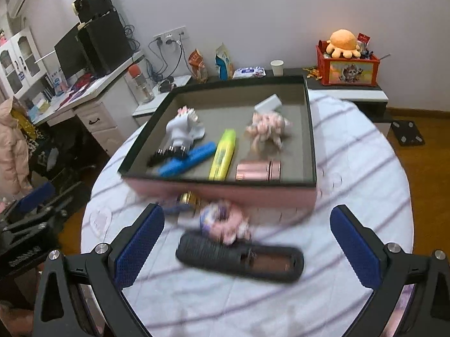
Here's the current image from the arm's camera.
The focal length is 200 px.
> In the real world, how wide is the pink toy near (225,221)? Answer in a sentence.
I'd estimate 5 centimeters.
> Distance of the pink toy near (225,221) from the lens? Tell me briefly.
Around 21 centimeters.
